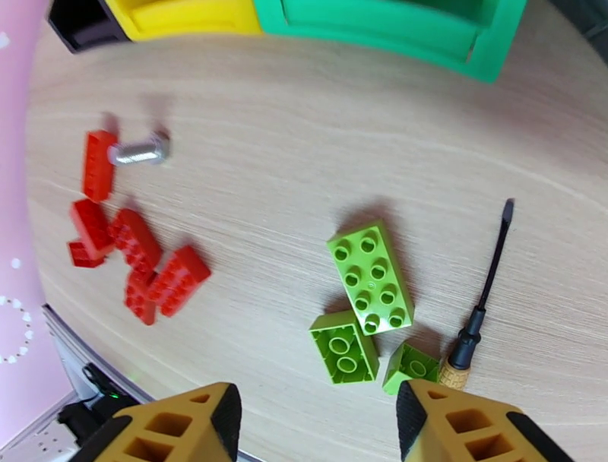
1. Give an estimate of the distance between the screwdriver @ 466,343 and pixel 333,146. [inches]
About 5.7 in
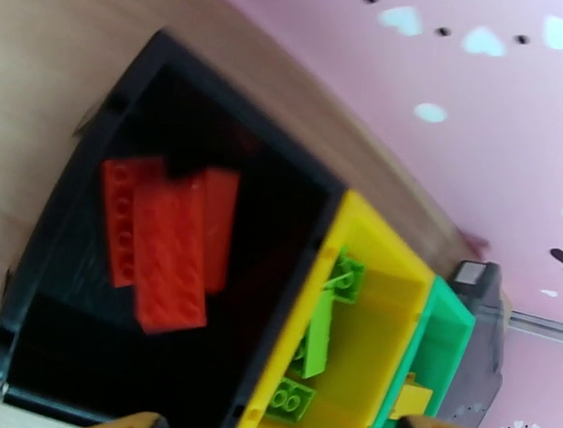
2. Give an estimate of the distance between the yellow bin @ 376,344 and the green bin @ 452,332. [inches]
About 5.0 in
